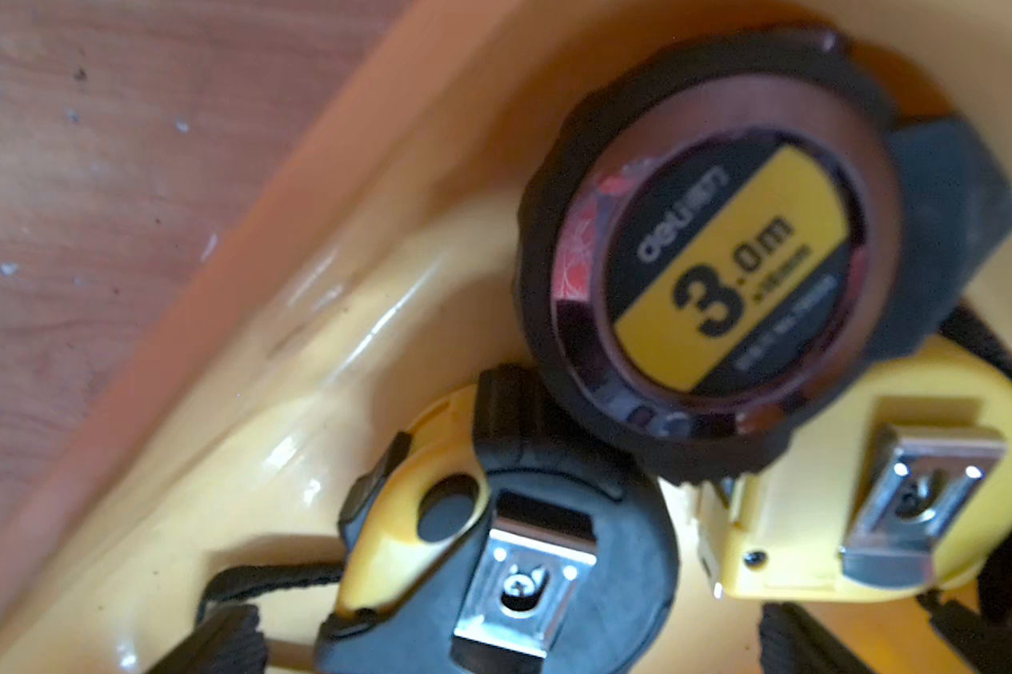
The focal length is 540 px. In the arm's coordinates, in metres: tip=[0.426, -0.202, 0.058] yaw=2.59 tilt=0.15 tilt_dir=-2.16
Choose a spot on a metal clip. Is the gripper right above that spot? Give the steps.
Metal clip: pixel (498, 565)
Where the gripper would land: (496, 625)
Error right in the picture ≈ 0.000 m
Error up in the picture ≈ 0.013 m
Picture right, in the arm's axes = (cos(yaw), sin(yaw)) = (cos(2.59), sin(2.59)) = (-0.852, 0.524)
Picture up, in the arm's axes = (-sin(yaw), cos(yaw)) = (-0.524, -0.852)
Move = error right × picture right + error up × picture up = 0.000 × (-0.852, 0.524) + 0.013 × (-0.524, -0.852) = (-0.007, -0.011) m
Goal = tip + move = (0.426, -0.202) + (-0.007, -0.011) = (0.419, -0.213) m
Distance to move = √((-0.007)² + (-0.011)²) = 0.013 m
Lined up (within 0.02 m)? 0.013 < 0.02, so yes
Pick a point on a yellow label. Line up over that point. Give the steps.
Yellow label: pixel (722, 257)
Where the gripper would land: (496, 625)
Error right in the picture ≈ 0.030 m
Error up in the picture ≈ 0.063 m
Picture right, in the arm's axes = (cos(yaw), sin(yaw)) = (cos(2.59), sin(2.59)) = (-0.852, 0.524)
Picture up, in the arm's axes = (-sin(yaw), cos(yaw)) = (-0.524, -0.852)
Move = error right × picture right + error up × picture up = 0.030 × (-0.852, 0.524) + 0.063 × (-0.524, -0.852) = (-0.059, -0.038) m
Goal = tip + move = (0.426, -0.202) + (-0.059, -0.038) = (0.367, -0.240) m
Distance to move = √((-0.059)² + (-0.038)²) = 0.070 m
Lined up before the move (within 0.02 m)? 0.070 ≥ 0.02, so no
